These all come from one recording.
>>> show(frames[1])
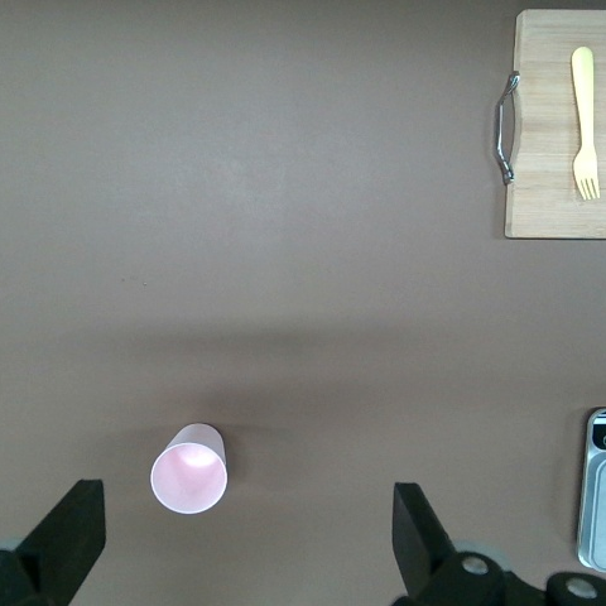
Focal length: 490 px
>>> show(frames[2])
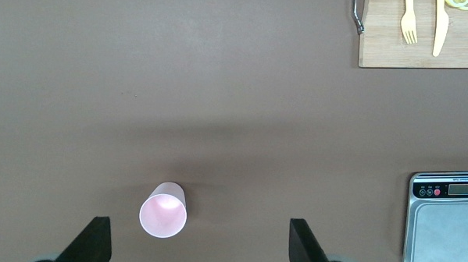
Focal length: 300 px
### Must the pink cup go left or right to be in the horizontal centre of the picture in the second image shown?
Right.

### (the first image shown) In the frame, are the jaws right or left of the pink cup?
Right.

